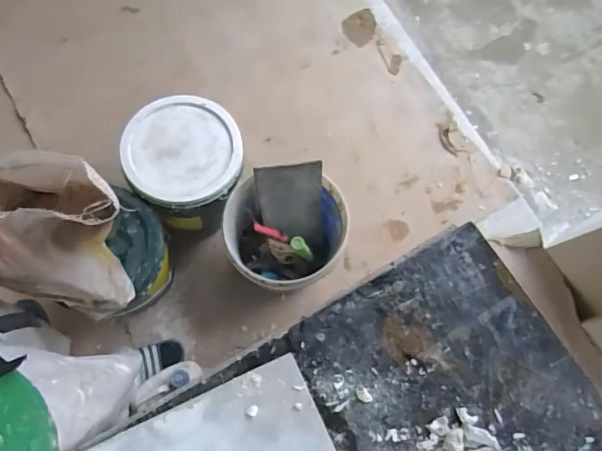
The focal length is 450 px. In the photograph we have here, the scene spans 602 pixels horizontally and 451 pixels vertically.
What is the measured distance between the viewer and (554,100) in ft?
5.741

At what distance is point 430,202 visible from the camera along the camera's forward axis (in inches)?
56.62

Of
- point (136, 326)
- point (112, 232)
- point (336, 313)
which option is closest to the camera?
point (336, 313)

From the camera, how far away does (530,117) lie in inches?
68.41

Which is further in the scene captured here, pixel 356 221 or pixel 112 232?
pixel 356 221

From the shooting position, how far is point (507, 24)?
5.920ft

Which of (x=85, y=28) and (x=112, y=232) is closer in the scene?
(x=112, y=232)

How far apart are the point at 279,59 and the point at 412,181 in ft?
1.917

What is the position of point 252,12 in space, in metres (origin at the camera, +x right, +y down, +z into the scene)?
(-0.176, -0.753, 1.610)

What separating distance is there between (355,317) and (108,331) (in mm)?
931

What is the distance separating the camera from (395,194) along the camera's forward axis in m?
1.429

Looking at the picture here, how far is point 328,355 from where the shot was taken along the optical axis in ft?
1.791

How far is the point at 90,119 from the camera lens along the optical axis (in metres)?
1.438

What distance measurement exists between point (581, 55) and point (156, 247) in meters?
1.689

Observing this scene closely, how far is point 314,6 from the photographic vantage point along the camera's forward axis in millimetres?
1565

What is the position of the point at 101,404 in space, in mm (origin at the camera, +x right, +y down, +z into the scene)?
(-296, 265, 644)

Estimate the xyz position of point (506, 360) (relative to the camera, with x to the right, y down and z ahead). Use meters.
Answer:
(0.239, 0.159, 0.556)

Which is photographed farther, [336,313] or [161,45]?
[161,45]

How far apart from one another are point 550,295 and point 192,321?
1021 millimetres

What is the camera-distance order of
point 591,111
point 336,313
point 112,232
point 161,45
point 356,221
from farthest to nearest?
point 591,111
point 161,45
point 356,221
point 112,232
point 336,313

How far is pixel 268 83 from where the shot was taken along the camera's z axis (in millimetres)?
1477

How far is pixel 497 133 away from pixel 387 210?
1.752 feet

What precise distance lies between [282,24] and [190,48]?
32.9 cm
